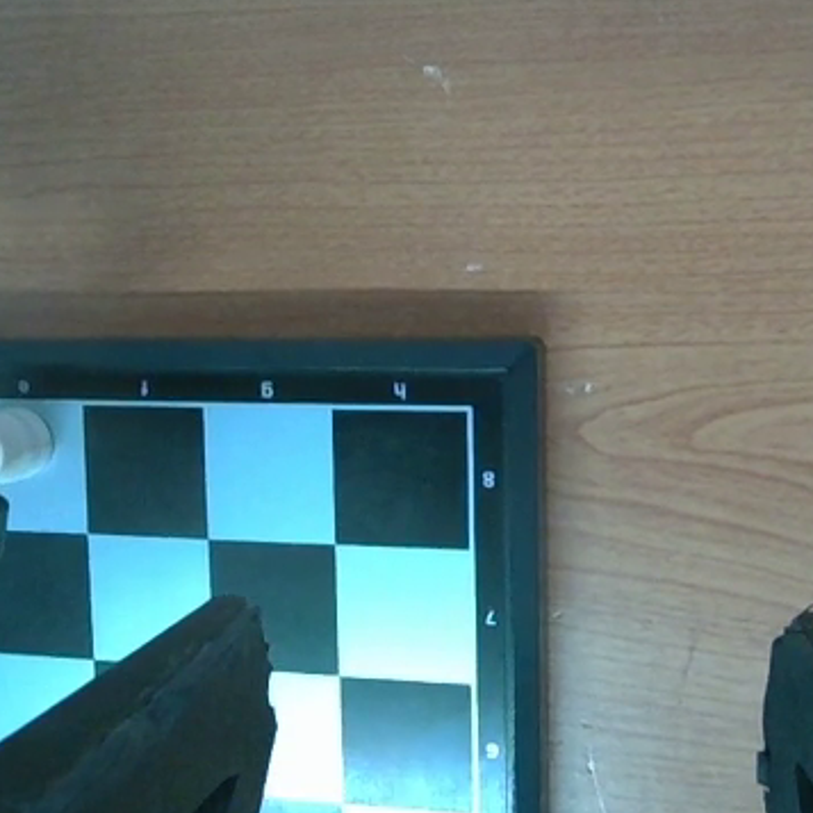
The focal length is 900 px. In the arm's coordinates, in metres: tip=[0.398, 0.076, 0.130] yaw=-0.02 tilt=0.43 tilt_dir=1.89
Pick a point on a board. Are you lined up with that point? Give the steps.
Board: at (340, 483)
Going straight down, the gripper lands at: (604, 460)
Offset right in the image ≈ -0.059 m
Offset up in the image ≈ -0.004 m
Image right, in the arm's axes = (cos(yaw), sin(yaw)) = (cos(-0.02), sin(-0.02)) = (1.000, -0.020)
Image up, in the arm's axes = (-sin(yaw), cos(yaw)) = (0.020, 1.000)
Move = offset right · image right + offset up · image up = -0.059 · (1.000, -0.020) + (-0.004) · (0.020, 1.000) = (-0.059, -0.003) m
New position = tip + move = (0.398, 0.076) + (-0.059, -0.003) = (0.339, 0.073) m
Distance to move = √((-0.059)² + (-0.003)²) = 0.059 m
Lined up (within 0.02 m)? 0.059 ≥ 0.02, so no
